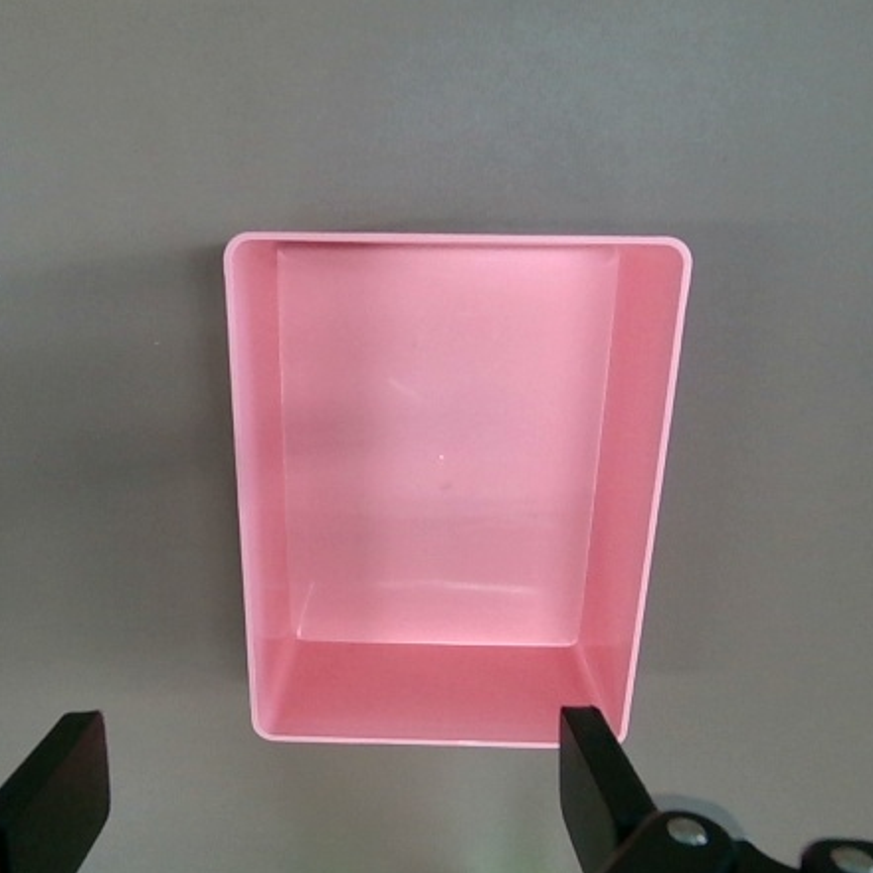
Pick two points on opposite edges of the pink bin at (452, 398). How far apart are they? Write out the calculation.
True size: about 24.2 cm
Edges: (239, 486), (658, 493)
Apparent size = sqrt((658 - 239)^2 + (493 - 486)^2) = 419 px
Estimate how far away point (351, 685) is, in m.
0.544
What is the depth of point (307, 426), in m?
0.532
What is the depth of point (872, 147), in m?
0.457
